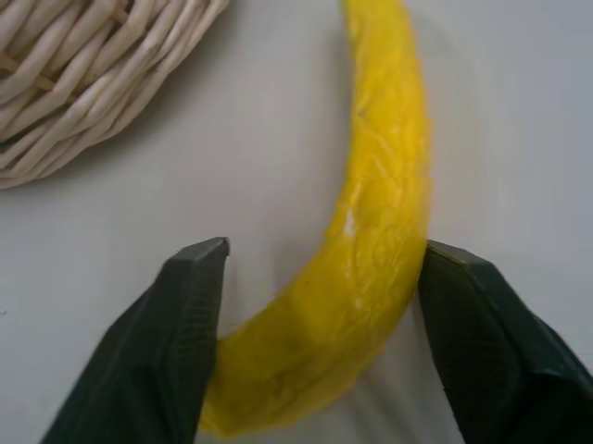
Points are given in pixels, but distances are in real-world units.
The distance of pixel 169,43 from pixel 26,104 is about 4.9 cm.
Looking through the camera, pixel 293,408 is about 7.6 cm away.
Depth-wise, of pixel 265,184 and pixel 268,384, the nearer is pixel 268,384.
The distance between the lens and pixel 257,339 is 7.6 cm.
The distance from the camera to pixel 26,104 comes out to 11.5 cm.
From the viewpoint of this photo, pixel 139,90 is 12.9 cm away.
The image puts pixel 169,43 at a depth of 12.6 cm.
